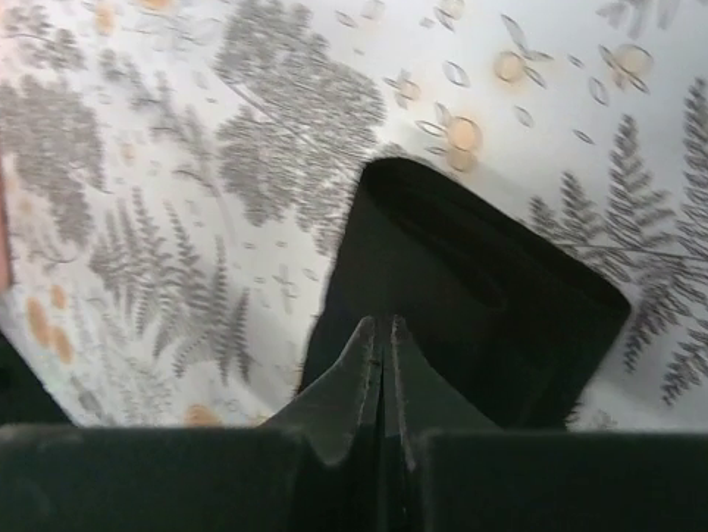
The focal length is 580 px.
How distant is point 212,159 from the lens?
260 millimetres

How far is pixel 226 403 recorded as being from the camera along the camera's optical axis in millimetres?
298

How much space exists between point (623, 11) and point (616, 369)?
0.311ft

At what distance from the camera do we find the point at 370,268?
0.206 meters

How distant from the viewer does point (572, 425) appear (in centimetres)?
17.1

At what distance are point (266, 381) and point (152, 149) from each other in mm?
128

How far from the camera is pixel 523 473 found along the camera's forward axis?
3.3cm

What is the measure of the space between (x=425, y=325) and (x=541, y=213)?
5.5 cm

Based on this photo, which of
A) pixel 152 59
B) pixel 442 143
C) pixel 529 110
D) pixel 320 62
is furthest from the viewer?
pixel 152 59

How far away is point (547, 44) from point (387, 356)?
0.317 ft

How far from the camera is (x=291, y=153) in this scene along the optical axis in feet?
0.740

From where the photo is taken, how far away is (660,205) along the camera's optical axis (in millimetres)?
140

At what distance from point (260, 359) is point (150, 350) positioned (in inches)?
4.06

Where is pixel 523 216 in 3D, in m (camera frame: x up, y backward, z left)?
(0.014, -0.167, -0.050)

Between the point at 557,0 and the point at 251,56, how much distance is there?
0.412 ft

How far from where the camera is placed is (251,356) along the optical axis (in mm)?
274

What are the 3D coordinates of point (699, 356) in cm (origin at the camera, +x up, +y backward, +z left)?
(-2.3, -14.2, -8.9)

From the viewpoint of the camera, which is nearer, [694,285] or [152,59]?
[694,285]

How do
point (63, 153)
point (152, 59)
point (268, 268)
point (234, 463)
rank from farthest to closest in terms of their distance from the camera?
point (63, 153), point (152, 59), point (268, 268), point (234, 463)

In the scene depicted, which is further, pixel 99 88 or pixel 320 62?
pixel 99 88

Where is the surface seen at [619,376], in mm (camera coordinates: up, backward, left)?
(-31, -158, -74)

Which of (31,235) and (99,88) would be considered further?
(31,235)

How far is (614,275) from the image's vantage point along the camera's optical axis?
0.500 feet
